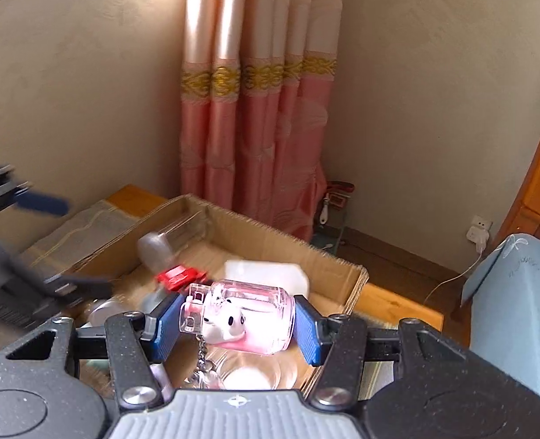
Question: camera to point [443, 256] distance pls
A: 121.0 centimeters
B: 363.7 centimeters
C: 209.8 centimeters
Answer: A

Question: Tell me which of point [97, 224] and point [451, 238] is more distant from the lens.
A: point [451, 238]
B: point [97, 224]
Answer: A

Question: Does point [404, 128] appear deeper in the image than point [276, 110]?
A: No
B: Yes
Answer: B

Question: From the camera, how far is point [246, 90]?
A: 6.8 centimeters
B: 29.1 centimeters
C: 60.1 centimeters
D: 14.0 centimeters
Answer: C

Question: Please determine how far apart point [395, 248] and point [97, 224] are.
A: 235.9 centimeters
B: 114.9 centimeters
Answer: B

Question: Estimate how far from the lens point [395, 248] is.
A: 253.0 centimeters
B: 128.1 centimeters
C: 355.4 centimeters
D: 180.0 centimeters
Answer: B

